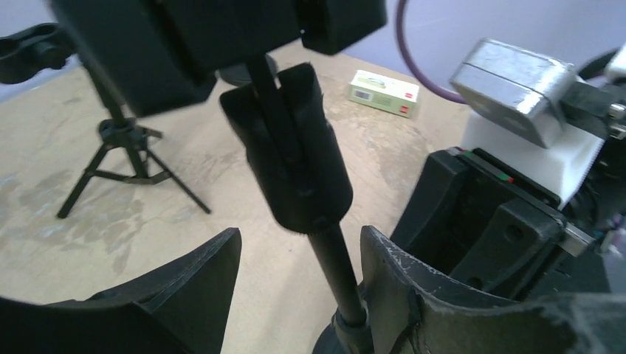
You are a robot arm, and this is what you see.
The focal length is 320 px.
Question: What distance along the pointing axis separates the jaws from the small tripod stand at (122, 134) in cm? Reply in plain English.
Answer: I'd say 16.4 cm.

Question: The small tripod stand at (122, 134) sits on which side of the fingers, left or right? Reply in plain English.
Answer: My answer: left.

